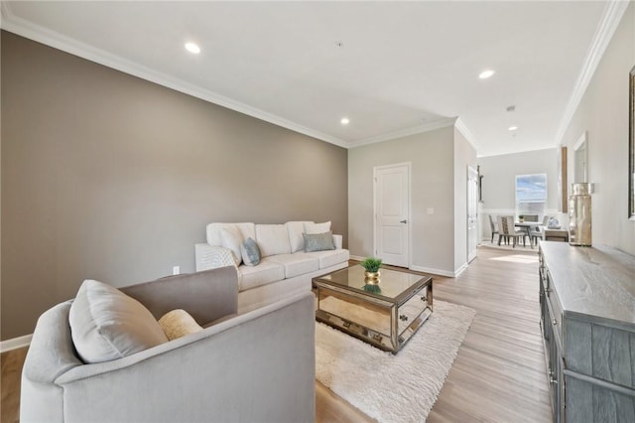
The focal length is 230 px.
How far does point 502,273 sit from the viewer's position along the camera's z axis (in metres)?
3.97

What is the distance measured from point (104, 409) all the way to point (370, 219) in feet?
15.7

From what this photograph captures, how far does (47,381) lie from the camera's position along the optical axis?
1.83 feet

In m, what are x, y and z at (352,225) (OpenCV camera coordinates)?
(0.81, 0.33, 5.34)

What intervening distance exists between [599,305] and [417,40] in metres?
2.28

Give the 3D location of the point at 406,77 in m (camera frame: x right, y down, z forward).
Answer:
(1.04, -1.56, 2.71)

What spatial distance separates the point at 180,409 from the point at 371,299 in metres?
1.55

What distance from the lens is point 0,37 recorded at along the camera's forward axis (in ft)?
6.10

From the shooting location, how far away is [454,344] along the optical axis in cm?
195

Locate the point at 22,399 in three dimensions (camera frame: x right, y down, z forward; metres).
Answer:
(-0.78, 0.50, 0.61)

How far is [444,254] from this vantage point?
3.96m

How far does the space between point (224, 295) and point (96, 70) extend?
2.62m

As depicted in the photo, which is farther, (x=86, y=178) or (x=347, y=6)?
(x=86, y=178)

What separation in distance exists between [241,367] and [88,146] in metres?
2.68

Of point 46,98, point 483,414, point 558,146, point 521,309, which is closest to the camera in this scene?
point 483,414

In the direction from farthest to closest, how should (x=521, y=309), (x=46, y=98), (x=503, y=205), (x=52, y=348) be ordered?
(x=503, y=205), (x=521, y=309), (x=46, y=98), (x=52, y=348)

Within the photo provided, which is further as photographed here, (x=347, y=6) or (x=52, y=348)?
(x=347, y=6)

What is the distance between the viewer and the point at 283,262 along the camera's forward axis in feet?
9.43

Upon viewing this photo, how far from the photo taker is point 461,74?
2.63 metres

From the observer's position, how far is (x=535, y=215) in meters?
6.77

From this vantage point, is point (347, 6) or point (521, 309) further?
point (521, 309)

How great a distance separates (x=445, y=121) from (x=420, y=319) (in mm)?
3247

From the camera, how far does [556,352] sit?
103 cm
